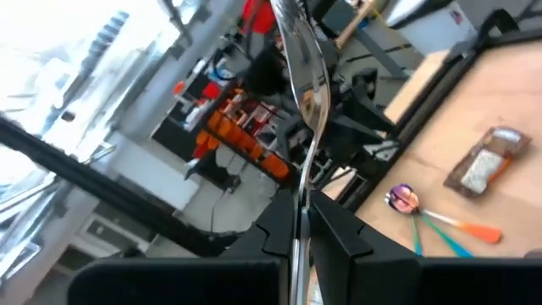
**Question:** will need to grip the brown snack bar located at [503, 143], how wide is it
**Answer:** 5.8 centimetres

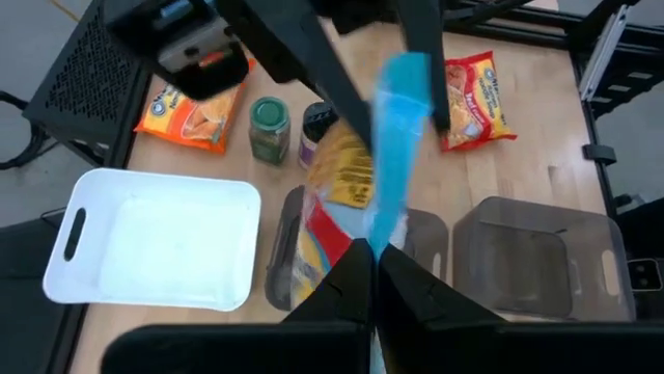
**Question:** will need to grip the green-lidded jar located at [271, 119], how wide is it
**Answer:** 4.6 centimetres

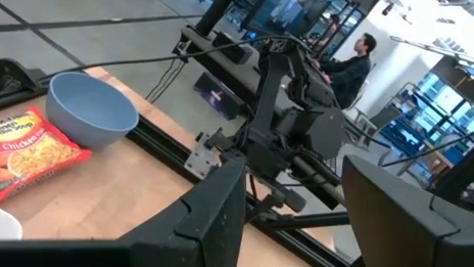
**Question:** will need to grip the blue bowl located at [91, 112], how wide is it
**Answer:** 14.2 centimetres

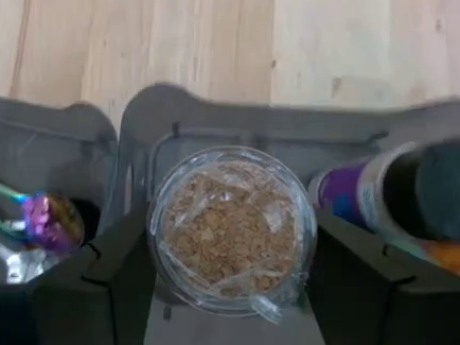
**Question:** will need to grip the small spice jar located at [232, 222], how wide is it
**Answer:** 4.1 centimetres

